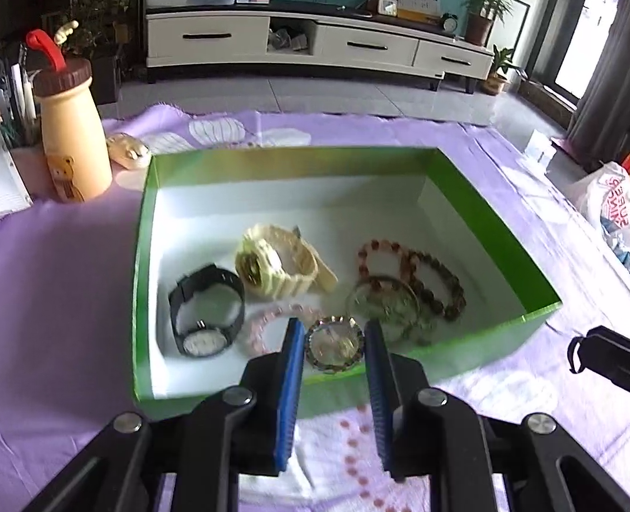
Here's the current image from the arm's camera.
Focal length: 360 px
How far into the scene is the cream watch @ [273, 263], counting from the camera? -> Close to 0.255 m.
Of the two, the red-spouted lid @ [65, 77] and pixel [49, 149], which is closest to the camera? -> The red-spouted lid @ [65, 77] is nearer the lens.
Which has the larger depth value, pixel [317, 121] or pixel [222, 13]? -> Looks like pixel [222, 13].
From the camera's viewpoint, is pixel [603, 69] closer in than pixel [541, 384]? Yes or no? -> No.
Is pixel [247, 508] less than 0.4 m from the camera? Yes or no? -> Yes.
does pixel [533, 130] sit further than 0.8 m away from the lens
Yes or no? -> Yes.
